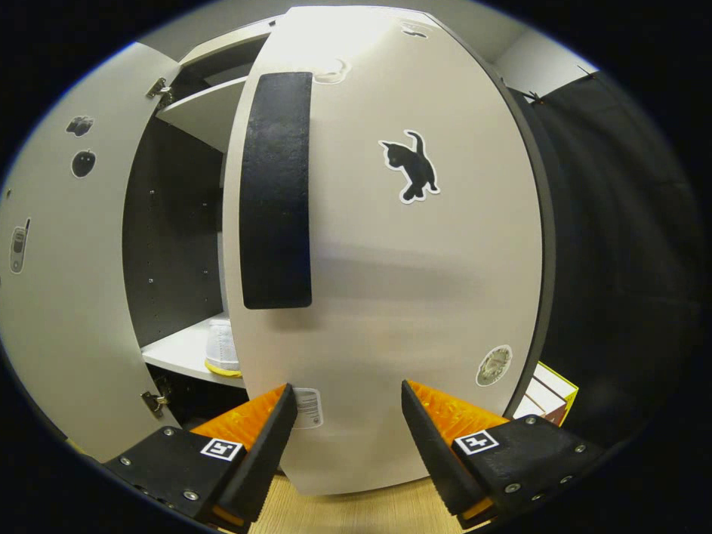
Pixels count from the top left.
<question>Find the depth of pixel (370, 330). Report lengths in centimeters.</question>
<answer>14.9</answer>
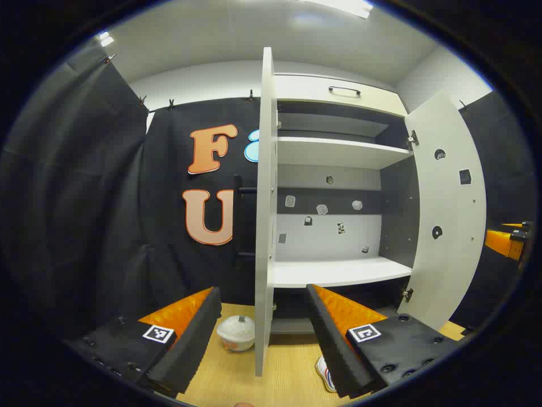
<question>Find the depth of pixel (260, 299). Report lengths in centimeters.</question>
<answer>20.0</answer>
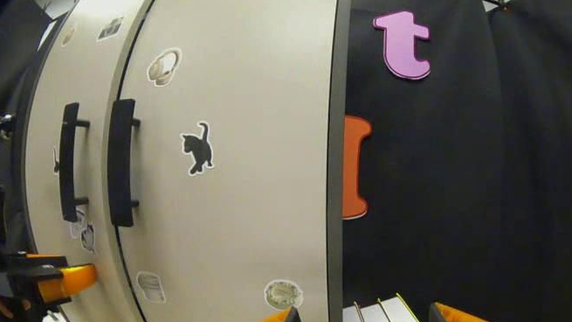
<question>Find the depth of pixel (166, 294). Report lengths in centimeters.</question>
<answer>29.8</answer>
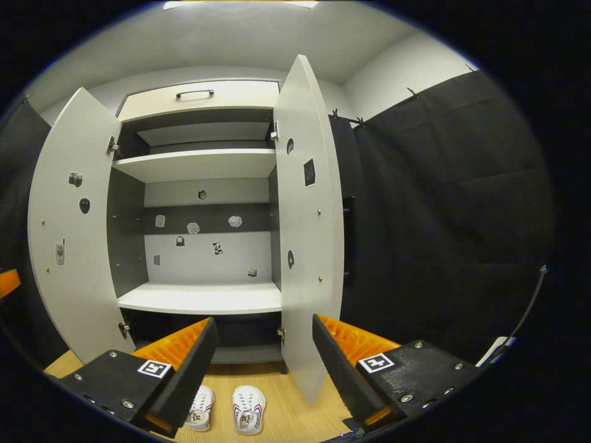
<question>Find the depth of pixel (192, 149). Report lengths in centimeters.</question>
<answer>65.4</answer>
